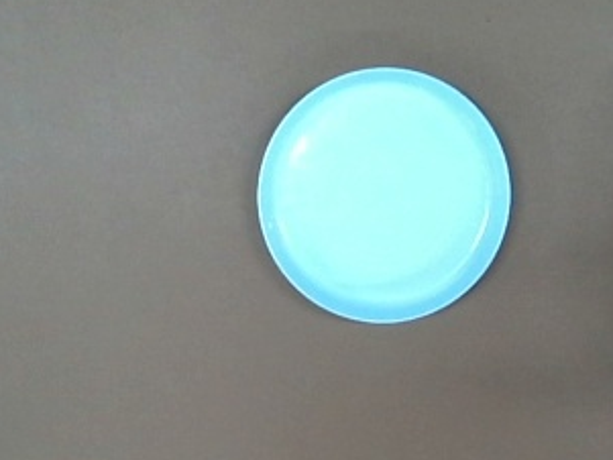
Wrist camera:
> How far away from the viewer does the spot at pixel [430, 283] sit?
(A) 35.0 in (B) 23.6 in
(B) 23.6 in
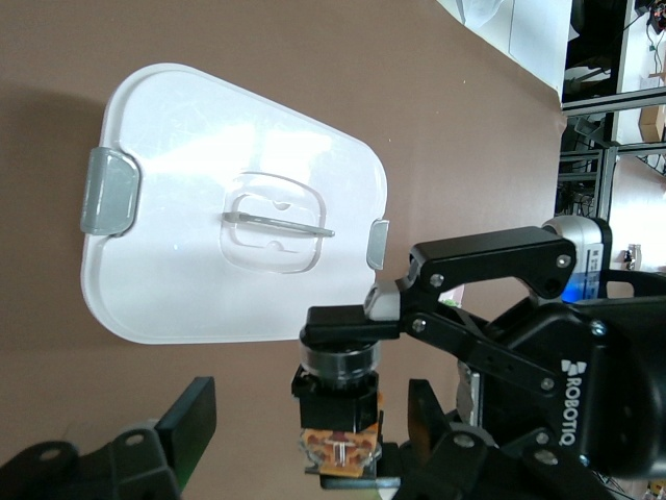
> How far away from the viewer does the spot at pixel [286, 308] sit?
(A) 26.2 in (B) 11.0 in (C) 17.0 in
(C) 17.0 in
